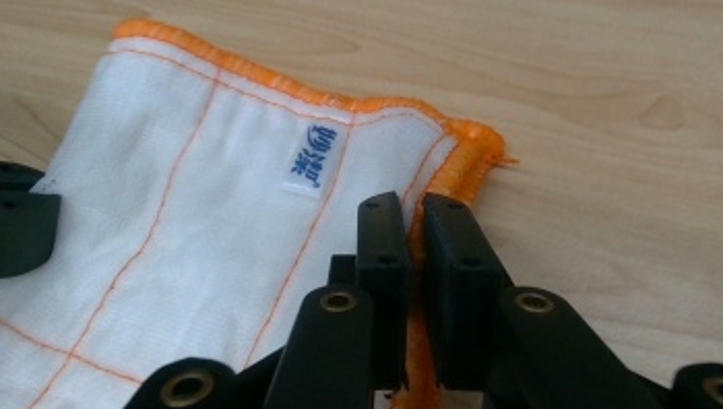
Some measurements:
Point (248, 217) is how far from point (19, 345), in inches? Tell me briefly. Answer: Measured point to point, point (19, 345) and point (248, 217) are 2.2 in apart.
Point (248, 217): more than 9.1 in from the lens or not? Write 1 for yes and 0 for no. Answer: 0
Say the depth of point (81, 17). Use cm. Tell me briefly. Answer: Seen from the camera, point (81, 17) lies at a depth of 20.2 cm.
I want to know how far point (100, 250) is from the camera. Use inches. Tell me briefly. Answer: The depth of point (100, 250) is 4.1 in.
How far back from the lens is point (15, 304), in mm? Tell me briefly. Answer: Point (15, 304) lies at roughly 100 mm from the camera.
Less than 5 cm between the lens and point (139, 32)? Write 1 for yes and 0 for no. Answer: 0
